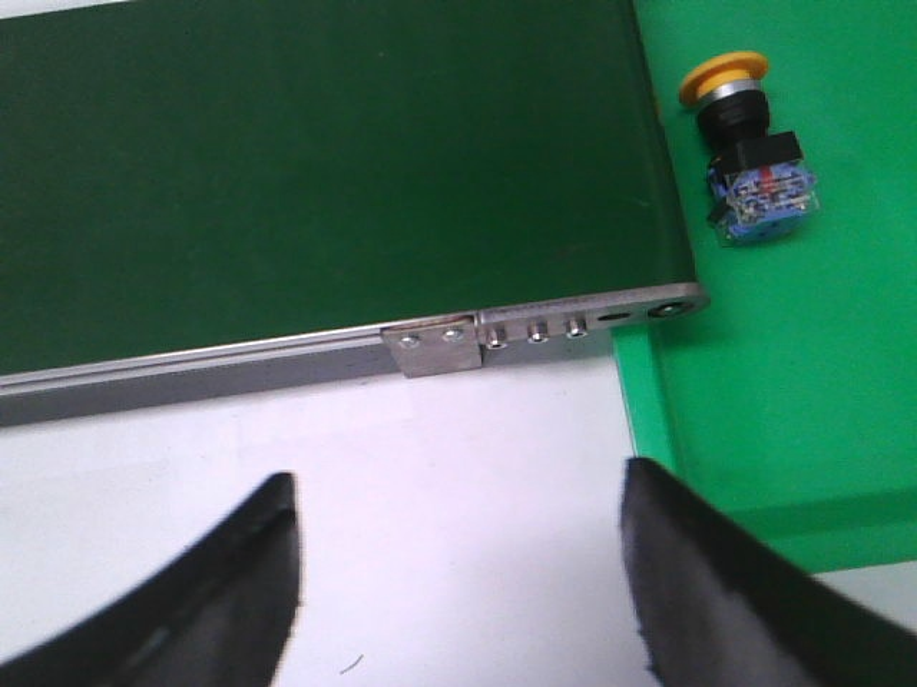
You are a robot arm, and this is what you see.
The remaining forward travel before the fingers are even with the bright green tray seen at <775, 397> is sixteen centimetres.
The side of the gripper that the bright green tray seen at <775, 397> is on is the right.
